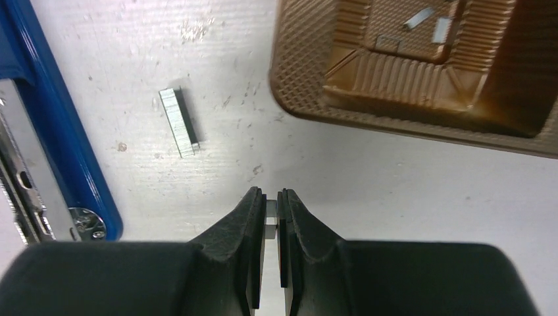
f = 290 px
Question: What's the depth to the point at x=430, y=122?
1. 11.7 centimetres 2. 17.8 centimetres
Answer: 1

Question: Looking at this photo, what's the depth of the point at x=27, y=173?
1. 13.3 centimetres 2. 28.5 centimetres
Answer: 1

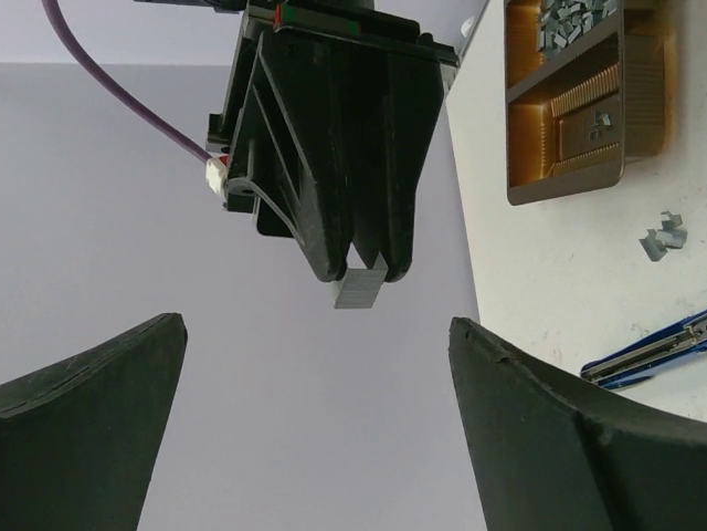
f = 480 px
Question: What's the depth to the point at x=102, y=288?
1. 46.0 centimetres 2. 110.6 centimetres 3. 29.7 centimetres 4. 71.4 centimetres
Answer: 4

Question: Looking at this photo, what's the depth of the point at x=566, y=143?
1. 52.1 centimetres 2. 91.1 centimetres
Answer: 1

